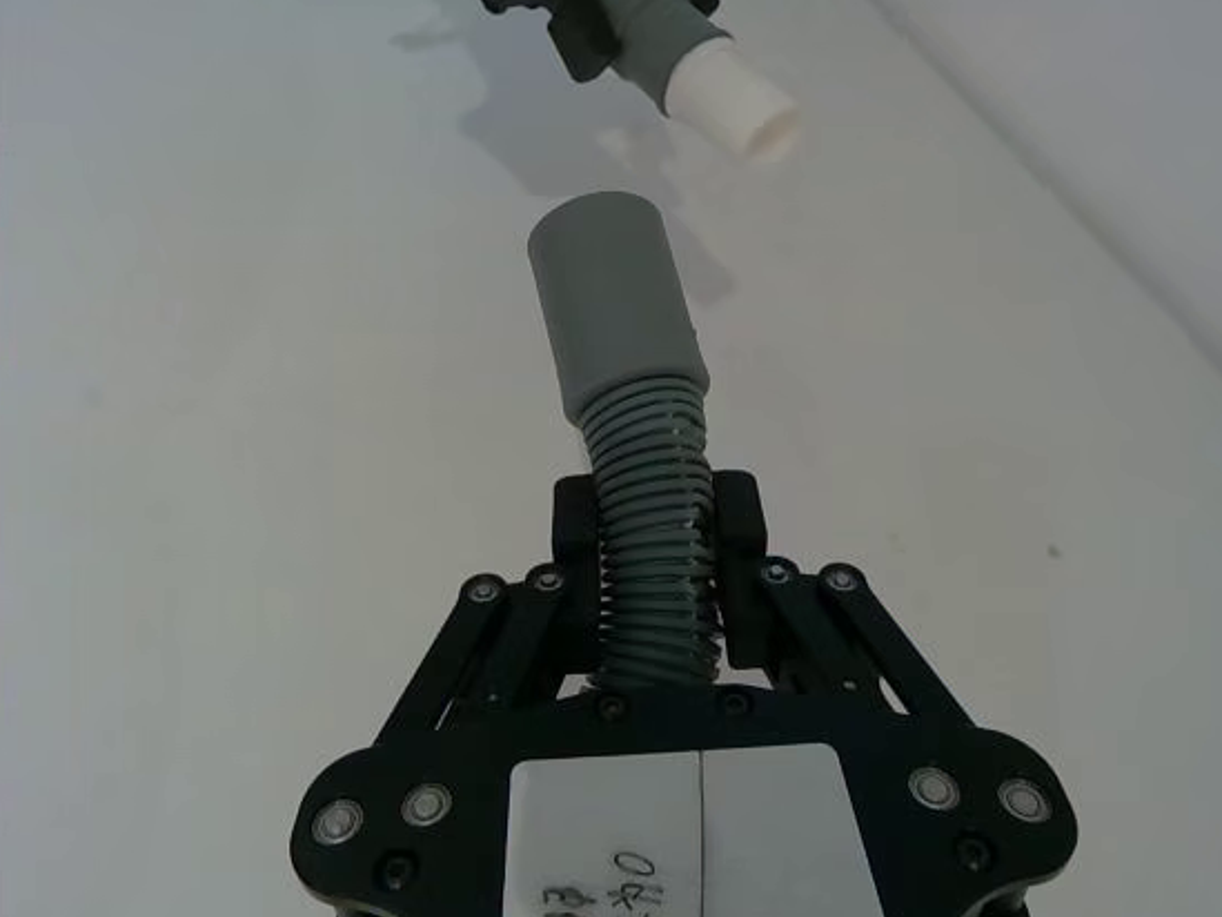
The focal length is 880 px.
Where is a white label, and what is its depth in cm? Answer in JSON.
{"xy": [691, 851], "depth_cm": 10.0}
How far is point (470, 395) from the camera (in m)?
0.291
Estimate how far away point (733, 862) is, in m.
0.099
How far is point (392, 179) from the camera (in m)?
0.347
